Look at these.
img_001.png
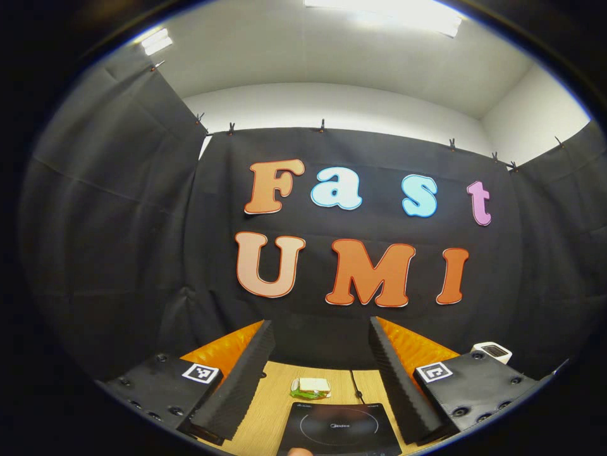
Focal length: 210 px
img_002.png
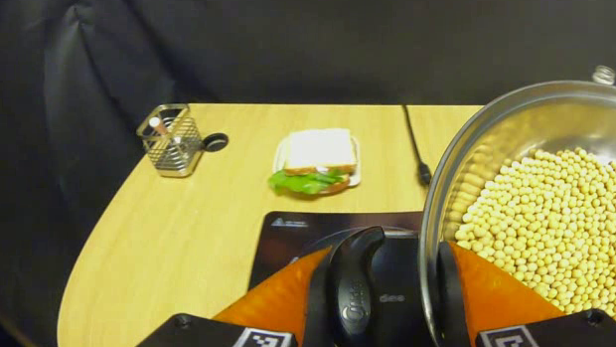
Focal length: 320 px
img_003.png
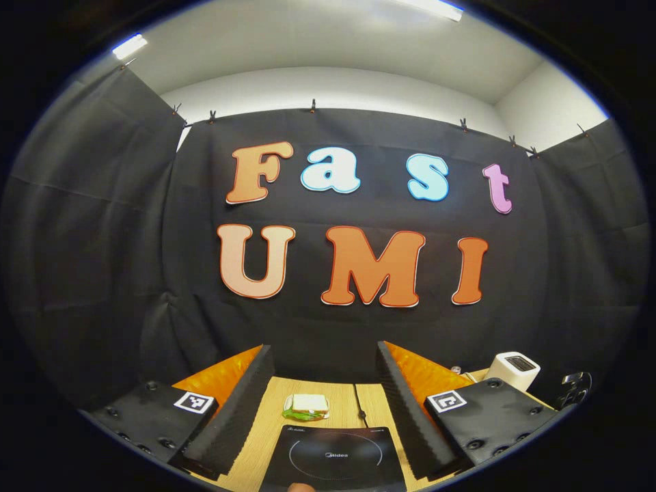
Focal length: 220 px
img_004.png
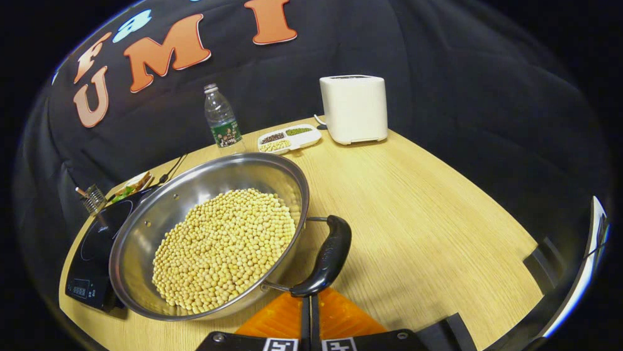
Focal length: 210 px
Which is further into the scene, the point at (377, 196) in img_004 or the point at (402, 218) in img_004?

the point at (377, 196) in img_004

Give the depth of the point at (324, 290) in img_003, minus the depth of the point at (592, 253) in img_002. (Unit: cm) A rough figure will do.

58 centimetres

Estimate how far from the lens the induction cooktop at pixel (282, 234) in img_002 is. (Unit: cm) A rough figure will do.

39 centimetres

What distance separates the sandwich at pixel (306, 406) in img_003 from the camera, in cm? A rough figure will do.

48 centimetres

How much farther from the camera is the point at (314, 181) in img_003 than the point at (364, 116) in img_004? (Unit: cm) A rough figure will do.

42 centimetres

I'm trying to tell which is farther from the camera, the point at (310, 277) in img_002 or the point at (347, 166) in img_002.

the point at (347, 166) in img_002

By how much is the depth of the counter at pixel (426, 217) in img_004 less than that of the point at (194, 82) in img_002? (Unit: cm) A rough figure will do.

55 centimetres

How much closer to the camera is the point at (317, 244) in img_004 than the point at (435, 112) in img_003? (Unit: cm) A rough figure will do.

79 centimetres

